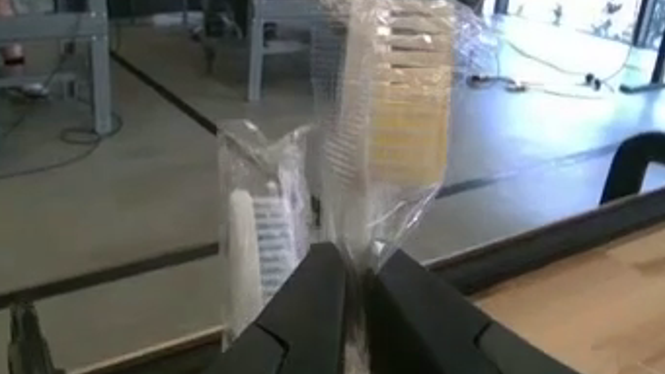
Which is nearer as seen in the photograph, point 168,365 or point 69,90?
point 168,365

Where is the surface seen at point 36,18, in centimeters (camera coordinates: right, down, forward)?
(-132.9, -75.5, 270.9)

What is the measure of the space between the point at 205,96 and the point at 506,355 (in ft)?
12.337

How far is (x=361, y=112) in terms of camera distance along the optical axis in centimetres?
9.5

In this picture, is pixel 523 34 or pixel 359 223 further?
pixel 523 34

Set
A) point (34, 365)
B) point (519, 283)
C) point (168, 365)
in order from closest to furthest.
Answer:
point (34, 365)
point (168, 365)
point (519, 283)

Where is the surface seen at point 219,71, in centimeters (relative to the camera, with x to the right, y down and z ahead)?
(-76.8, -78.5, 419.5)

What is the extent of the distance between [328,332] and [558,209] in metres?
2.712

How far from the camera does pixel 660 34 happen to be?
184.28 inches

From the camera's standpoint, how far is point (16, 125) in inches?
119.84

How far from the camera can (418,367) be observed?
0.236 feet

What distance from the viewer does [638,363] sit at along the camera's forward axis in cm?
37.9

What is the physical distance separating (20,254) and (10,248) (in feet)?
0.165

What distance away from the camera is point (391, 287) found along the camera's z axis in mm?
88

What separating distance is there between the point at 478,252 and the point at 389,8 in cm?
37.1

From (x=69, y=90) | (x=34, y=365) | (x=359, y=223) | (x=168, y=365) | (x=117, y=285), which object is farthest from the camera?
(x=69, y=90)

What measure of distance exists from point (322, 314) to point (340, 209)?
2.5cm

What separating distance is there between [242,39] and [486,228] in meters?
2.296

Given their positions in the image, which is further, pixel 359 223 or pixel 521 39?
pixel 521 39

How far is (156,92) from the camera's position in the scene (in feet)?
12.170

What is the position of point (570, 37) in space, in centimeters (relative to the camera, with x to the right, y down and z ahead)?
(190.8, -120.5, 510.8)

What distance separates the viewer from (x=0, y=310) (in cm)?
174.7

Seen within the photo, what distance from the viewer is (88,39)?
9.456 feet
